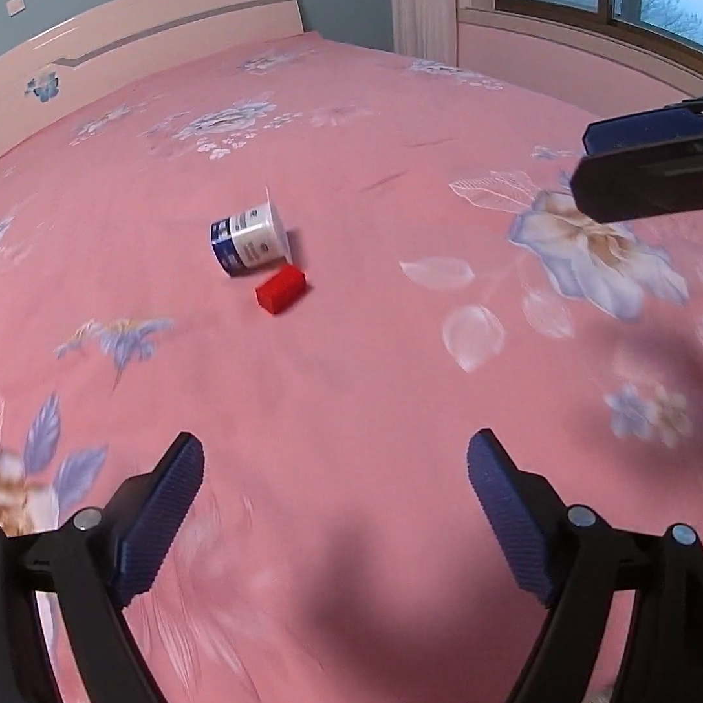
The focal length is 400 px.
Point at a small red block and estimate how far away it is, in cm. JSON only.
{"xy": [280, 290], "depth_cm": 31.7}
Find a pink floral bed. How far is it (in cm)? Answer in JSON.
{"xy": [400, 370], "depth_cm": 26.7}
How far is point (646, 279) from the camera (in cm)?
29.8
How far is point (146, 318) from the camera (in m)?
0.327
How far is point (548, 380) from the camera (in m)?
0.242
